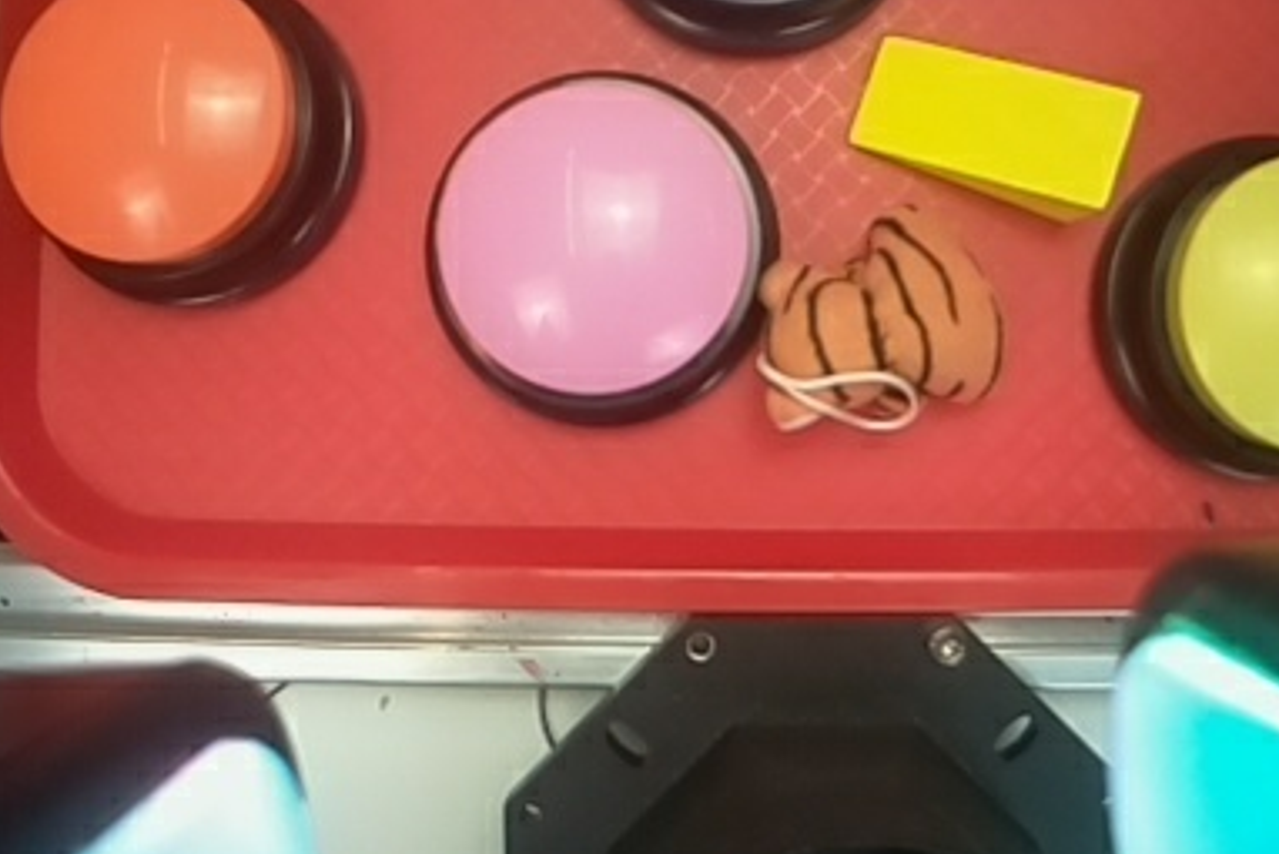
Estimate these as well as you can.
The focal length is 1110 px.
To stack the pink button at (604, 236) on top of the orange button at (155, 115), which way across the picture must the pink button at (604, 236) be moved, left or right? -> left
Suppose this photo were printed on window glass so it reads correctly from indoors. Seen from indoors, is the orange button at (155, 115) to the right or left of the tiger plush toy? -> left
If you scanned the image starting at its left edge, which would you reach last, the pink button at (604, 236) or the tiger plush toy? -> the tiger plush toy
